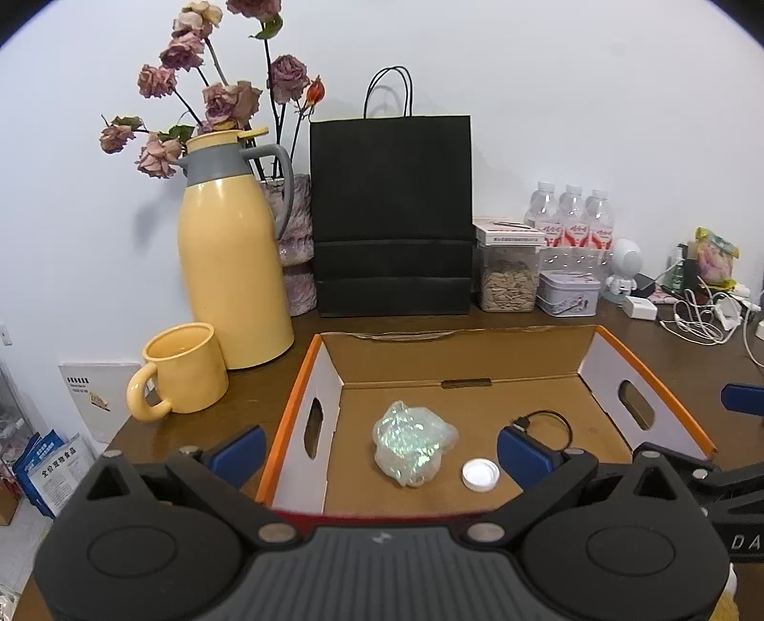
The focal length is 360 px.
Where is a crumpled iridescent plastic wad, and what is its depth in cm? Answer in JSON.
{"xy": [410, 441], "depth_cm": 25.1}
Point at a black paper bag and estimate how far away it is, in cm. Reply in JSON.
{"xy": [392, 215], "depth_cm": 52.0}
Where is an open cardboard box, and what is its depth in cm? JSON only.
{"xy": [477, 356], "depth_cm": 38.1}
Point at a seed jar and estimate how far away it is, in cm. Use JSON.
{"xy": [508, 277], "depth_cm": 54.7}
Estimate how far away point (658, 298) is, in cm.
60.0
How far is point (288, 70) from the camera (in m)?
0.353
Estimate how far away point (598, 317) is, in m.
0.548
